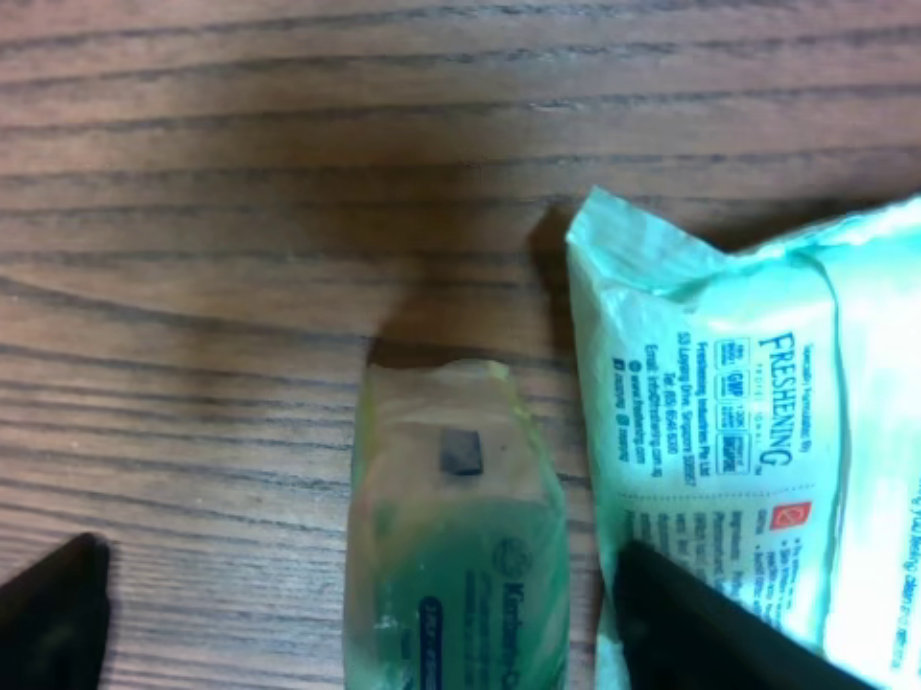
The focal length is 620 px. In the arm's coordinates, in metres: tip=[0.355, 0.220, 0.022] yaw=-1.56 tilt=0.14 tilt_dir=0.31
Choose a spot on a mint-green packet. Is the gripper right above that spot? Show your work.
Mint-green packet: at (455, 597)
Where the gripper would land: (386, 478)
Offset right in the picture ≈ 0.010 m
Offset up in the picture ≈ 0.016 m (measured parallel to the ground, though from here the point appears below the landing spot)
Picture right, in the arm's axes = (cos(yaw), sin(yaw)) = (cos(-1.56), sin(-1.56)) = (0.011, -1.000)
Picture up, in the arm's axes = (-sin(yaw), cos(yaw)) = (1.000, 0.011)
Move = offset right × picture right + offset up × picture up = 0.010 × (0.011, -1.000) + 0.016 × (1.000, 0.011) = (0.016, -0.010) m
Target = tip + move = (0.355, 0.220) + (0.016, -0.010) = (0.371, 0.210) m
Length of the move = √(0.016² + (-0.010)²) = 0.019 m
Lined up (within 0.02 m)? 0.019 < 0.02, so yes
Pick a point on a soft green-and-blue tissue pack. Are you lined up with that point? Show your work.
Soft green-and-blue tissue pack: at (789, 361)
Where the gripper would land: (386, 478)
Offset right in the picture ≈ 0.053 m
Offset up in the picture ≈ 0.035 m
Picture right, in the arm's axes = (cos(yaw), sin(yaw)) = (cos(-1.56), sin(-1.56)) = (0.011, -1.000)
Picture up, in the arm's axes = (-sin(yaw), cos(yaw)) = (1.000, 0.011)
Move = offset right × picture right + offset up × picture up = 0.053 × (0.011, -1.000) + 0.035 × (1.000, 0.011) = (0.036, -0.053) m
Target = tip + move = (0.355, 0.220) + (0.036, -0.053) = (0.391, 0.167) m
Length of the move = √(0.036² + (-0.053)²) = 0.064 m
Lined up (within 0.02 m)? 0.064 ≥ 0.02, so no
